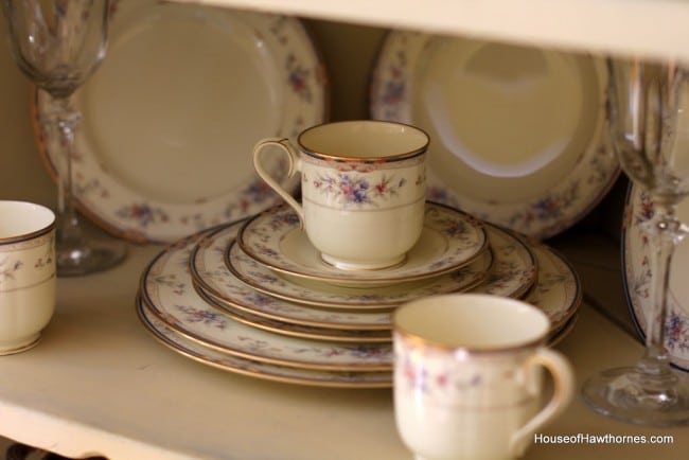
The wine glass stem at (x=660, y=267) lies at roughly 96.3 cm from the camera.
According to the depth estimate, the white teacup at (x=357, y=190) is 99.6 cm from the camera.
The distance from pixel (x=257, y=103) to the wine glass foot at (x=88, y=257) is 16.6 cm.
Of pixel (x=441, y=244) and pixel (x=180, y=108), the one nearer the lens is pixel (x=441, y=244).
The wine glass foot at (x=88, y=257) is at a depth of 119.4 cm.
